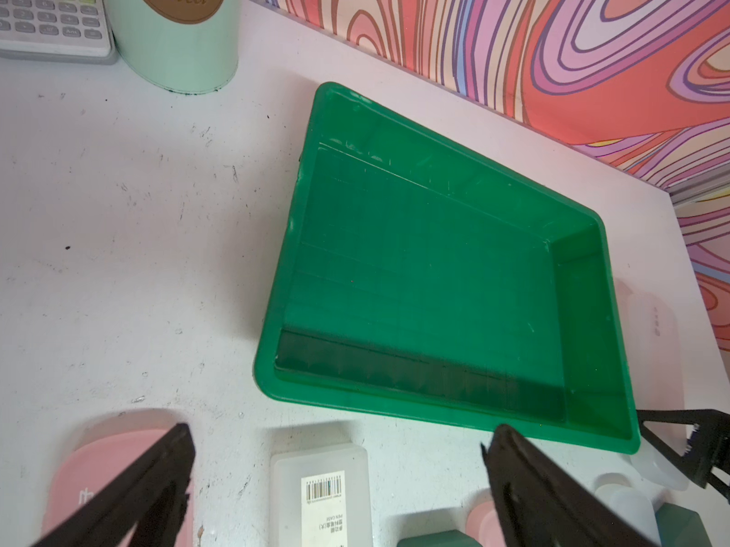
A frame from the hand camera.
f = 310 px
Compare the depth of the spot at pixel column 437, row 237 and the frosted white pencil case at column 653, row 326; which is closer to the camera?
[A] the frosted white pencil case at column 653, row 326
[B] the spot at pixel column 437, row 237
B
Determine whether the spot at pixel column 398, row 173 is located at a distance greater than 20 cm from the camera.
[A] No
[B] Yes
B
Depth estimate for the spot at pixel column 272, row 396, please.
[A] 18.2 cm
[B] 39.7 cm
A
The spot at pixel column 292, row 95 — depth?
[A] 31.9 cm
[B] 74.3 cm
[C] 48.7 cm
A
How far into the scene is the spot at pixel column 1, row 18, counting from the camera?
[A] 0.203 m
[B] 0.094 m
A
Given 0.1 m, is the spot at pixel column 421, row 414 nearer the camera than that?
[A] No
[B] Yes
A
